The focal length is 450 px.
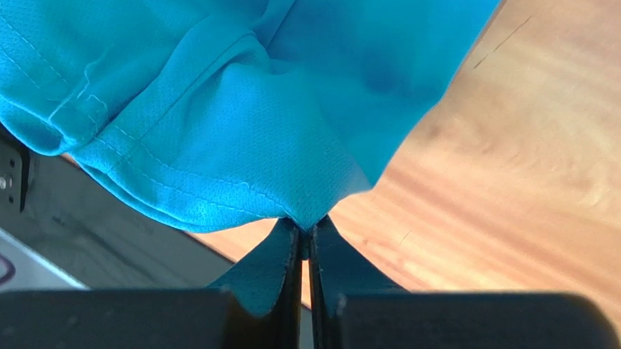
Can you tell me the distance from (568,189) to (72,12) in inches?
9.26

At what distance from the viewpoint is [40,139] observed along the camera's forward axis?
152 mm

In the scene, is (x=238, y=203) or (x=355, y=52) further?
(x=355, y=52)

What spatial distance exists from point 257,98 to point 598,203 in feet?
0.608

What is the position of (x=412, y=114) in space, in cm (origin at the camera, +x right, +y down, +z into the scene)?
(5.3, -3.2, 23.2)

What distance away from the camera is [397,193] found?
26.3cm

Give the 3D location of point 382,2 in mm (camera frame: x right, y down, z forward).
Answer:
(36, -86, 217)

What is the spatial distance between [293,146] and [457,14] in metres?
0.123

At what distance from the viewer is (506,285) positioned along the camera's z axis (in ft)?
0.858

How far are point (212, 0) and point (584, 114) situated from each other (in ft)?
0.651

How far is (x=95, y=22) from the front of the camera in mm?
150

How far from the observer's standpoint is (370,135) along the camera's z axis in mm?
229

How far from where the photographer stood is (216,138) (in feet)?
0.465

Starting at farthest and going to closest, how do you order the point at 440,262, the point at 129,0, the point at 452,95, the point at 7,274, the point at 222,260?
the point at 7,274
the point at 222,260
the point at 440,262
the point at 452,95
the point at 129,0

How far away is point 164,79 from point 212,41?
2.2cm

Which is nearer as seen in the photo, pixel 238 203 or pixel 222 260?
pixel 238 203

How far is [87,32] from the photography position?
0.488ft

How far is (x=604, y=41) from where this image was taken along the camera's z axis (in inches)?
7.67

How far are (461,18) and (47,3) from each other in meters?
0.172

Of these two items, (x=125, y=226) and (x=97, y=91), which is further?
(x=125, y=226)

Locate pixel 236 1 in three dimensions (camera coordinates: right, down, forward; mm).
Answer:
(-40, -95, 238)

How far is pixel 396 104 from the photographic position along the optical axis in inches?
9.14

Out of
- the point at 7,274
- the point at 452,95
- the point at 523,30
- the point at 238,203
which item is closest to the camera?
the point at 238,203
